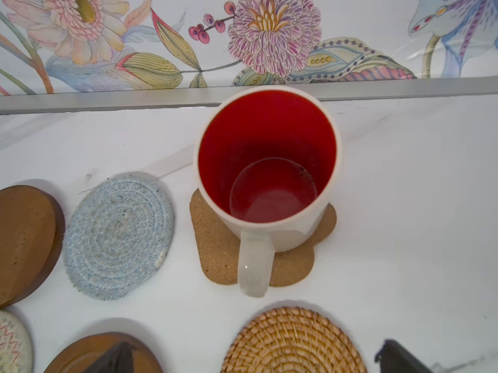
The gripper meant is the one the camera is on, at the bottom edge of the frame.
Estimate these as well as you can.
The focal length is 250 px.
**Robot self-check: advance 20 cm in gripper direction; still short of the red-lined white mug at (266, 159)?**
no

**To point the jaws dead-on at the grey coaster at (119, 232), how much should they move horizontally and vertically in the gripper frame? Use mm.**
123 mm to the left, then 26 mm down

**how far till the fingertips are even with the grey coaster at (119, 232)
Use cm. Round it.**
13 cm

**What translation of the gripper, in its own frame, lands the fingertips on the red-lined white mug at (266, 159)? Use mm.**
8 mm to the right, then 31 mm up, then 151 mm forward

